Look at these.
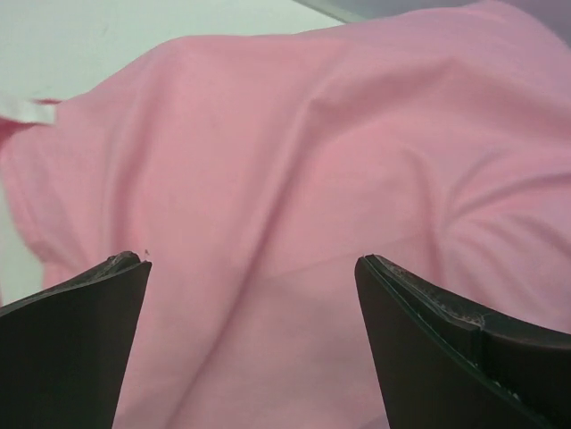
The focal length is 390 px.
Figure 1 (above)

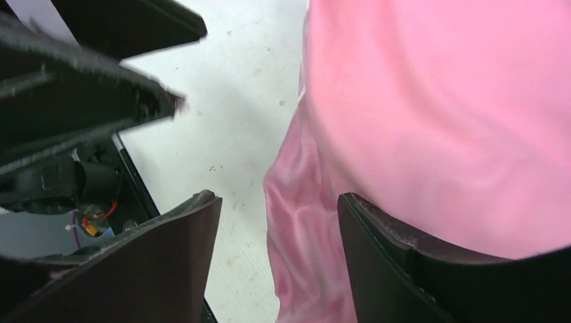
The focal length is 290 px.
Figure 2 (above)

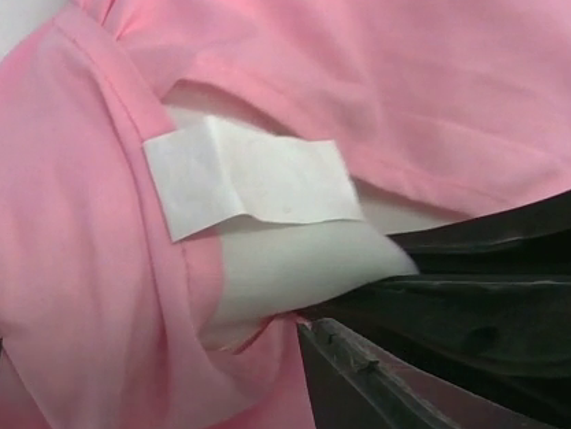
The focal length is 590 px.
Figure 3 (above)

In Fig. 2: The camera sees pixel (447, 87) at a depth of 20.6 cm.
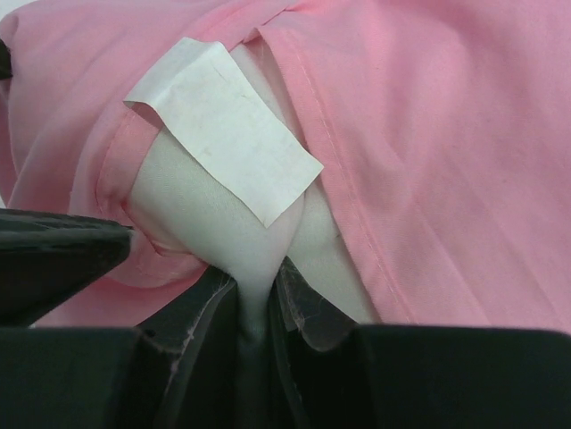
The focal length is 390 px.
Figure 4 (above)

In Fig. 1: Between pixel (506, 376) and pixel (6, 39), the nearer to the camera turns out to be pixel (506, 376).
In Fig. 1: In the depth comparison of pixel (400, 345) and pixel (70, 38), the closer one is pixel (400, 345).
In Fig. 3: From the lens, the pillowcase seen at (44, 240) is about 14.3 cm away.
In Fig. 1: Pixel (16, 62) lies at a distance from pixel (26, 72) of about 2.6 cm.
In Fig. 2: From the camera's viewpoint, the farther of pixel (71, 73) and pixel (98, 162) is pixel (98, 162).
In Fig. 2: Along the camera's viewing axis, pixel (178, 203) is 41.6 cm out.
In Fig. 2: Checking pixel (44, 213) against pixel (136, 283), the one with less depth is pixel (136, 283).
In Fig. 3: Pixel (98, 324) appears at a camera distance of 14.4 cm.
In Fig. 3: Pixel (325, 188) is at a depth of 17.5 cm.
